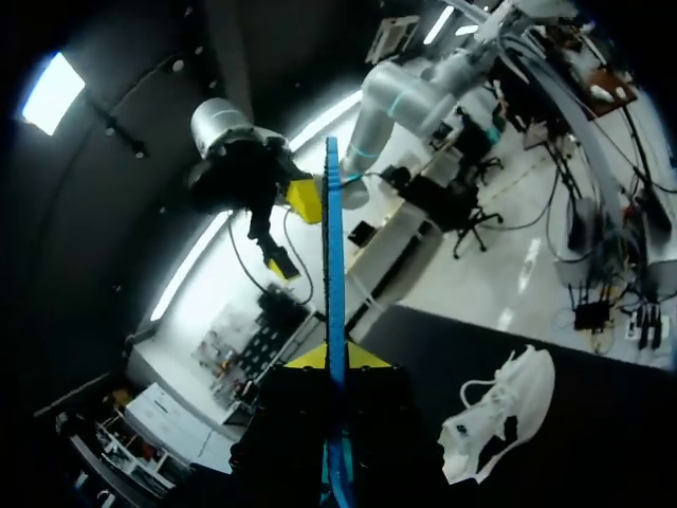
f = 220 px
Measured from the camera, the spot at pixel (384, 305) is 291 cm away.
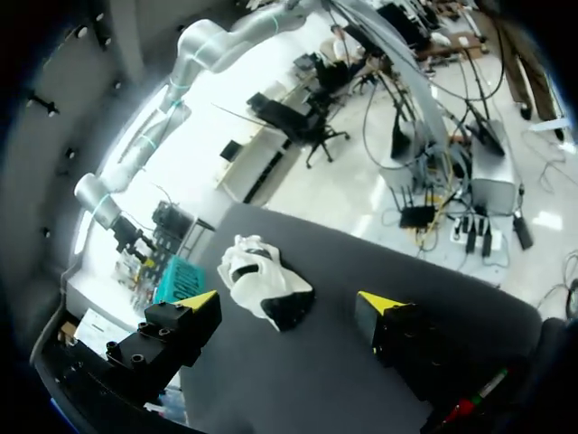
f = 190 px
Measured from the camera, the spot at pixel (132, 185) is 232 cm away.
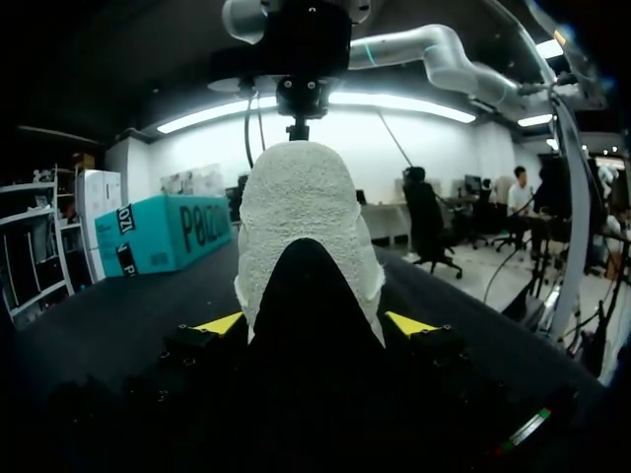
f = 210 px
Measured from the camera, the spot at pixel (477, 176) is 327 cm away.
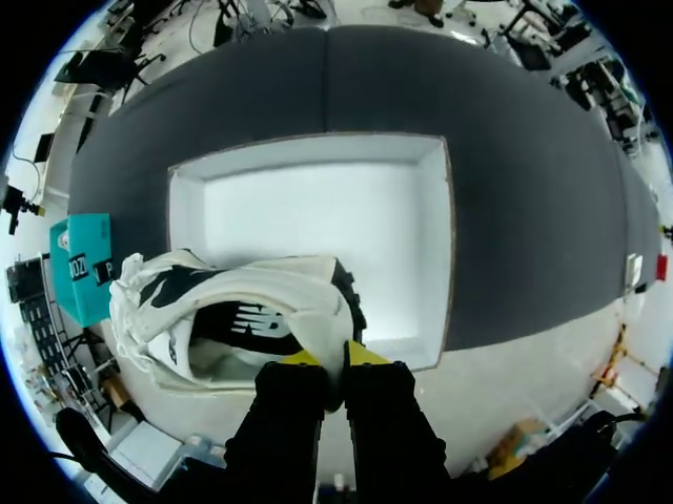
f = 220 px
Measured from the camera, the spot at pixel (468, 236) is 33 cm away.
